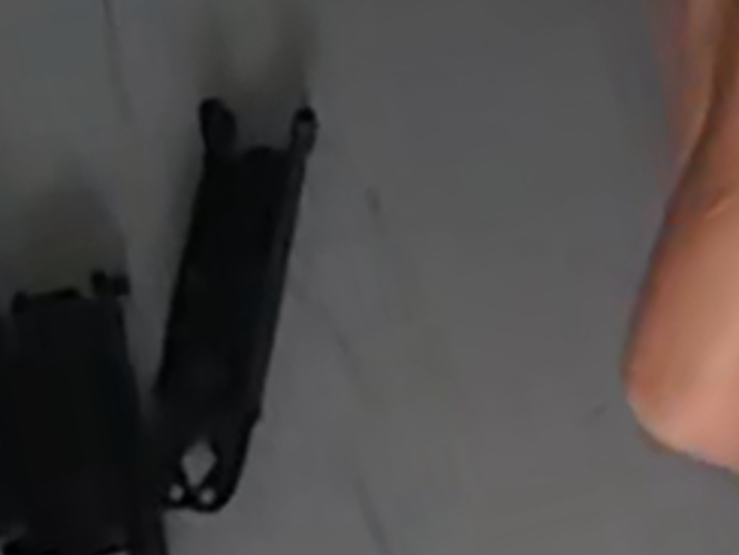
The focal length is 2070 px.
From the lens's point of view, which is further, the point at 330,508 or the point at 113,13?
the point at 113,13

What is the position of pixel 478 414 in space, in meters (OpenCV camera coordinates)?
(0.017, 0.021, 0.320)

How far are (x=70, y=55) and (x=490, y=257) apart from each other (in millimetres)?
91

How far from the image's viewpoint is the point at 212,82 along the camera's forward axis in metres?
0.36

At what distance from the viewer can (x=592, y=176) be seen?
0.32 m

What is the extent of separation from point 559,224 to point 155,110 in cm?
7.8

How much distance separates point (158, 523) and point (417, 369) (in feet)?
0.15

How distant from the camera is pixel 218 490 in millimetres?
324

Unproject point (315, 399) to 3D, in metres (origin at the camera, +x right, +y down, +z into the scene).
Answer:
(-0.008, 0.019, 0.326)

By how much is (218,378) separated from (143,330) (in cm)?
1.5

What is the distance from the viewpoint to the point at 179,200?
1.138 ft

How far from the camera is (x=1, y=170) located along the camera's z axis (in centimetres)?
35.5

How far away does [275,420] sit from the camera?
1.069 feet

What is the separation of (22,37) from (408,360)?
9.7 cm

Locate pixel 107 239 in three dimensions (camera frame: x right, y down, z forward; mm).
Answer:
(-43, -6, 347)

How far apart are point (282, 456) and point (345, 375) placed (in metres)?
0.02

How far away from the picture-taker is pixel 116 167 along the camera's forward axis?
354 millimetres

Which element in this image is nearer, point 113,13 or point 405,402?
point 405,402

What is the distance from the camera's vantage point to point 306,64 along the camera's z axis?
353 millimetres

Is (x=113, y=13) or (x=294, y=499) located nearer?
(x=294, y=499)

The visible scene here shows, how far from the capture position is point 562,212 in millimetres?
323
